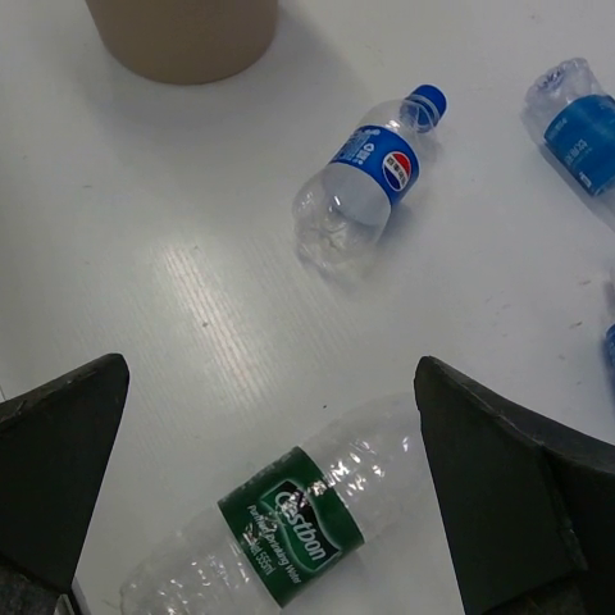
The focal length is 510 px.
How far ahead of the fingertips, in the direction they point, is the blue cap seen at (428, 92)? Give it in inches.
11 in

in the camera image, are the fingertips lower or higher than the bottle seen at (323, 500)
higher

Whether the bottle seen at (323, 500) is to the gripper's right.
yes

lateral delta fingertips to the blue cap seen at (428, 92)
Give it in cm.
right: 11 cm

